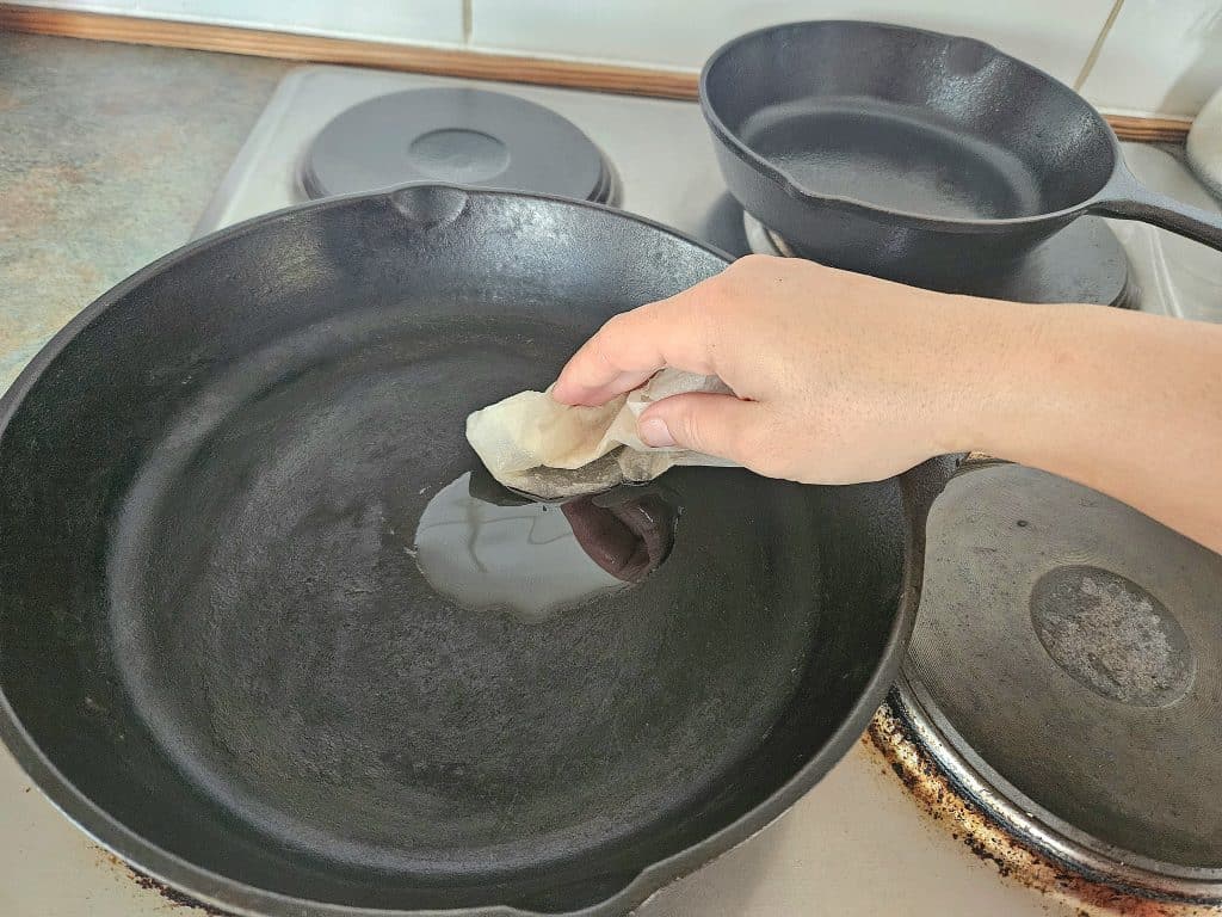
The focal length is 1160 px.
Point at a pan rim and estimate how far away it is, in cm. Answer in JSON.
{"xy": [877, 209], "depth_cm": 55.9}
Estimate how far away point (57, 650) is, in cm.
48.5
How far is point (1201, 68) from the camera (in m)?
0.830
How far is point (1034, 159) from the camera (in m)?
0.719
